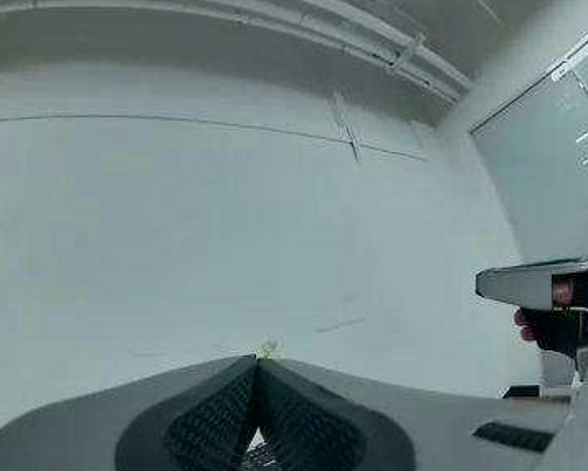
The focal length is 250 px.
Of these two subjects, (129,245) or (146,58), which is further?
(146,58)

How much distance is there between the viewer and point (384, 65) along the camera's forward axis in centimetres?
174.0

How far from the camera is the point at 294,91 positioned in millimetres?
1711

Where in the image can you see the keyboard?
(256, 468)

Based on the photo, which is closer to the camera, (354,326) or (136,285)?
(136,285)

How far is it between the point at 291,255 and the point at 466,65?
276.8 centimetres

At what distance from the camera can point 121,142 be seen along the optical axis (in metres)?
1.011

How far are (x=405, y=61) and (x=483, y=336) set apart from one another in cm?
221.6

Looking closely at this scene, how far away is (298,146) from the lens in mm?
1484

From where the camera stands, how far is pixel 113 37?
4.012ft

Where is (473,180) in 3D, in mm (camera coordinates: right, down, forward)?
(1740, -509, 2156)

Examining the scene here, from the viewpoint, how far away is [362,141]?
178.9 centimetres

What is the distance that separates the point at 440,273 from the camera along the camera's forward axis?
1.636 meters

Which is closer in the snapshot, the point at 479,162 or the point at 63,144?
the point at 63,144

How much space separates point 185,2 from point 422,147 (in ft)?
7.257

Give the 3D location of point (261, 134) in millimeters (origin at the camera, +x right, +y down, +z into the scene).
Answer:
(-182, -597, 1396)

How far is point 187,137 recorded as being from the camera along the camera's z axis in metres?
1.177

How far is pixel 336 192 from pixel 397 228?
0.489m
